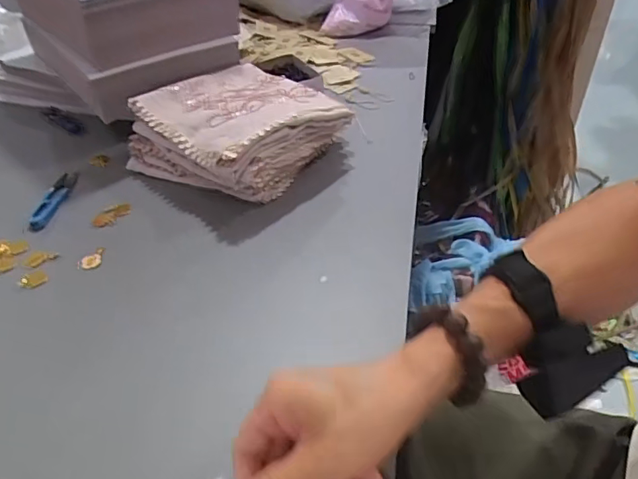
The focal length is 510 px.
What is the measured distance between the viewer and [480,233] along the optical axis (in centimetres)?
113.2

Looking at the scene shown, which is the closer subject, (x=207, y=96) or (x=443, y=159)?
(x=207, y=96)

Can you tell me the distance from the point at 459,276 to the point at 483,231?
147 mm

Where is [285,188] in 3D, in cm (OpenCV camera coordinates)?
(-3.8, -5.7, 57.9)

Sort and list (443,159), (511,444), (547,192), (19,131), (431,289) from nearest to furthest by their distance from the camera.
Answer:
1. (511,444)
2. (19,131)
3. (431,289)
4. (443,159)
5. (547,192)

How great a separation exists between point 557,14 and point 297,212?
85.3 cm

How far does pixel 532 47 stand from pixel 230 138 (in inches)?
33.37

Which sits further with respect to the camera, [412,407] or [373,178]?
[373,178]

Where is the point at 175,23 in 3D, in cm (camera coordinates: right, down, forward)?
(-17.4, -26.2, 62.3)

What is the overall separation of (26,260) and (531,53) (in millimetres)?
1032

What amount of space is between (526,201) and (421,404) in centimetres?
113.4

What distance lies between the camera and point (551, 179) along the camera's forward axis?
1.305 meters

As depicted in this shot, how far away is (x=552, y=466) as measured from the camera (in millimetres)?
426

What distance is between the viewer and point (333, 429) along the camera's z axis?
0.289m

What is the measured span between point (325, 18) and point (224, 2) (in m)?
0.338

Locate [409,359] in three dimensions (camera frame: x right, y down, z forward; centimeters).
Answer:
(5.4, 7.1, 30.6)

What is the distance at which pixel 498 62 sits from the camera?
3.676 feet

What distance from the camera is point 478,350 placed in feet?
0.996

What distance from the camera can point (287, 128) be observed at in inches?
20.91

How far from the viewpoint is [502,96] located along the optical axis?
115.6 centimetres

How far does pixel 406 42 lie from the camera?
2.975 ft

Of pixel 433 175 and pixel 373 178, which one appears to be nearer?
pixel 373 178

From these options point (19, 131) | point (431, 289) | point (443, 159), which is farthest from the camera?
point (443, 159)
